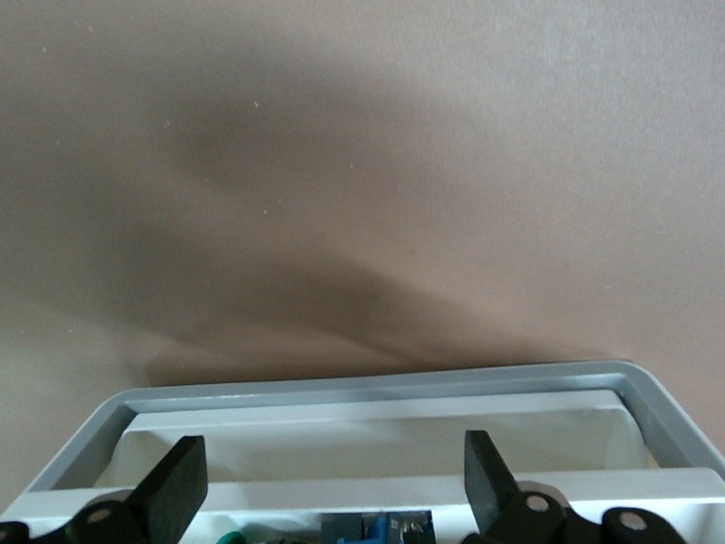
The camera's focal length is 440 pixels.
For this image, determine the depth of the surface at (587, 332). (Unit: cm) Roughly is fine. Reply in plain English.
The depth is 22 centimeters.
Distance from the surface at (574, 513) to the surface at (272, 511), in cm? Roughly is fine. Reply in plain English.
Somewhere around 11 centimeters.
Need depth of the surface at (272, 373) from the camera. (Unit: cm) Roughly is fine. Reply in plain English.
26 centimeters or so.
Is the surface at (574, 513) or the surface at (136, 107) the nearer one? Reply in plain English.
The surface at (574, 513) is the nearer one.
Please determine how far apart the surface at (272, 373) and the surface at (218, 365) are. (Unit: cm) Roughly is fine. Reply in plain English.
Approximately 3 centimeters.
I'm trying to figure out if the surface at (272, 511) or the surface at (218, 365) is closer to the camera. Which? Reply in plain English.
It's the surface at (272, 511).
